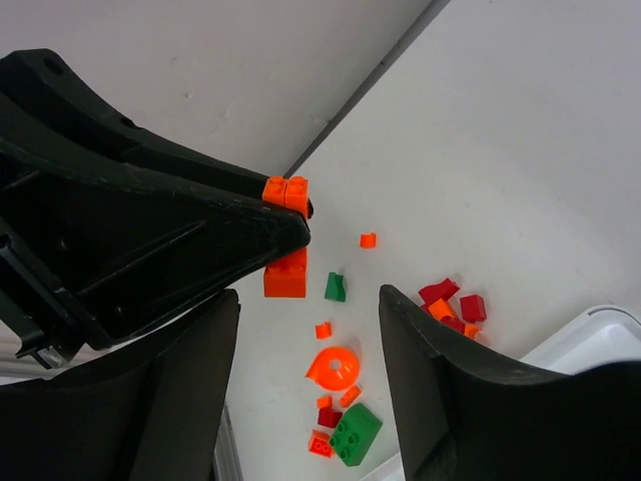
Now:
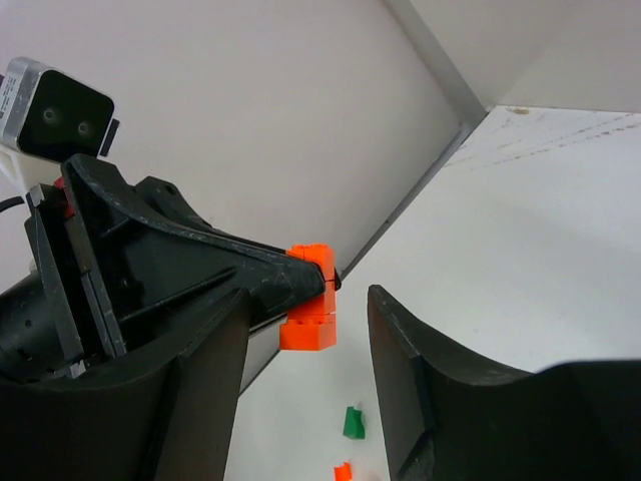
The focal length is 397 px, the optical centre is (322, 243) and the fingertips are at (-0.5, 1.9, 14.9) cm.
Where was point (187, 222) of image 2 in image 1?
[109, 139]
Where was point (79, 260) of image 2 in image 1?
out of view
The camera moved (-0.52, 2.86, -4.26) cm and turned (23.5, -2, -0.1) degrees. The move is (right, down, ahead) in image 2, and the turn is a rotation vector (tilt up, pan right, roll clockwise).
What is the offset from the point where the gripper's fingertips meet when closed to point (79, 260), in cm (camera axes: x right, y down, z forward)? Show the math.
In image 1: out of view, so can't triangulate
Estimated depth ≈ 16.4 cm
Right of the camera = (x − centre x) × depth / focal length = (79 − 322) × 16.4 / 397 = -10.0 cm
Down from the camera = (y − centre y) × depth / focal length = (260 − 243) × 16.4 / 397 = 0.7 cm
From the fingertips = (right, down, depth) − fingertips = (-10.0, 0.7, 16.4) − (-0.5, 1.9, 14.9) = (-9.5, -1.2, 1.5) cm
Between the fingers? no
